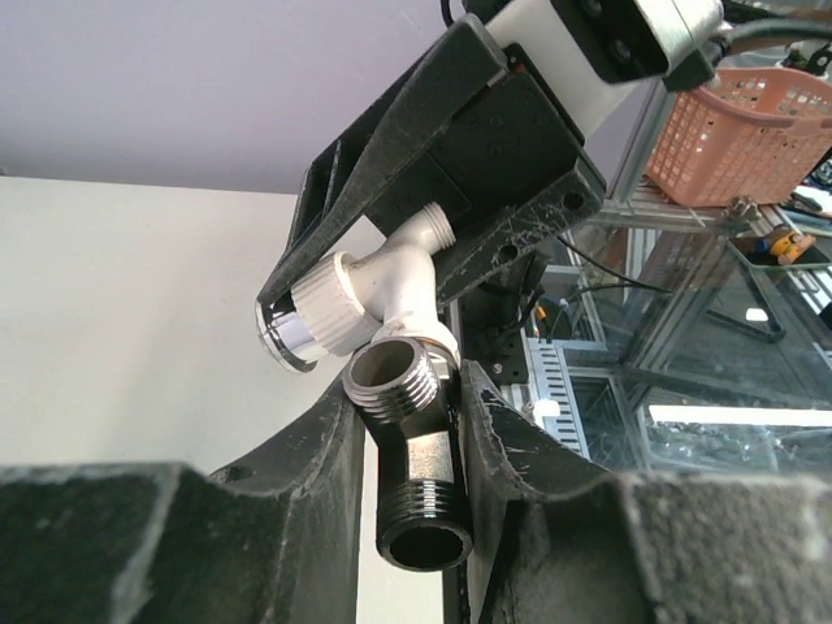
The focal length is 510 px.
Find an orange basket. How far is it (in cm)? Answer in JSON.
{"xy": [746, 135], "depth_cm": 72.9}
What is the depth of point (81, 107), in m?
0.744
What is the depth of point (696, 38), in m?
0.154
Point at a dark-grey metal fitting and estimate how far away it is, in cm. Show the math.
Position in the image: (399, 380)
Edge pixels: (396, 337), (418, 570)
Size in the image = √((418 − 396)² + (570 − 337)²) = 234 px
Real size ≈ 5.6 cm
Distance from the camera = focal length × real size / size in the image = 510 × 5.6 / 234 = 12.2 cm
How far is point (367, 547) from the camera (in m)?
0.423
